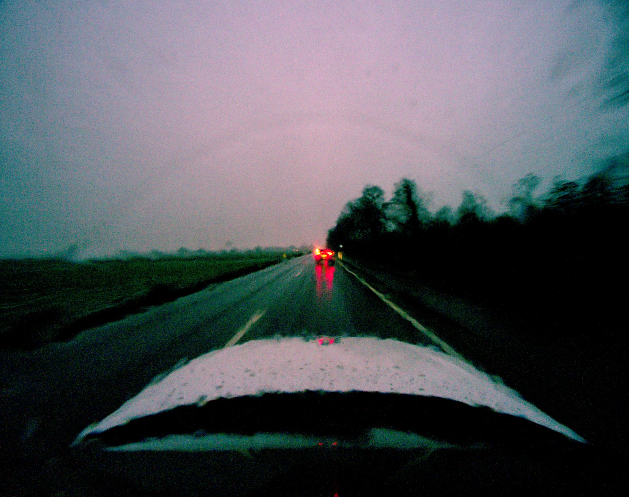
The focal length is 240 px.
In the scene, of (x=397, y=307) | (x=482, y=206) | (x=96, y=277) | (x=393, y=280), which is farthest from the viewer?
(x=482, y=206)

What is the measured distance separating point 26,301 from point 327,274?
2090 centimetres

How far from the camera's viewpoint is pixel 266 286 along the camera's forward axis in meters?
10.0

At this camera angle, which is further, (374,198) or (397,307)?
(374,198)

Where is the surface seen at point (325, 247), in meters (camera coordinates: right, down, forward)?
(0.64, 0.06, 23.18)

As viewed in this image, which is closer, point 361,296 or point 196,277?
point 361,296

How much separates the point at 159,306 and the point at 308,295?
4572mm

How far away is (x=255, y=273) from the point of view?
56.1 ft

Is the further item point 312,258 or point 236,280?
point 312,258

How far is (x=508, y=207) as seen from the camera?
8851 mm

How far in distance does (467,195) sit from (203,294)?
5050cm

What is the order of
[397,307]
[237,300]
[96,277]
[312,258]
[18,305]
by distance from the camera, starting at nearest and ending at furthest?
[397,307], [237,300], [18,305], [312,258], [96,277]

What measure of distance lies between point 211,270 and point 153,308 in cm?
3099

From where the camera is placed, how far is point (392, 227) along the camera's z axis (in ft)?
74.7

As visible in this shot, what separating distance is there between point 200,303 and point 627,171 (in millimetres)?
15443

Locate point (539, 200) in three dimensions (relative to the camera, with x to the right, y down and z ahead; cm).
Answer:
(1291, -268, 1378)

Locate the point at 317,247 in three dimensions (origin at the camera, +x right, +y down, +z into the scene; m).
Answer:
(-0.13, 0.07, 23.27)

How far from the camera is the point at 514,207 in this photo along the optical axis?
28.8ft

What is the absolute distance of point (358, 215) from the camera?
43.5m

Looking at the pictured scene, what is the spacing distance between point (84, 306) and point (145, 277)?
16.5 meters

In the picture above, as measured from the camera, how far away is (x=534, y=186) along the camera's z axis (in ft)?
116

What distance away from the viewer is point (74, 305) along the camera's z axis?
1245 centimetres

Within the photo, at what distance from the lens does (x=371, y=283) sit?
1070cm
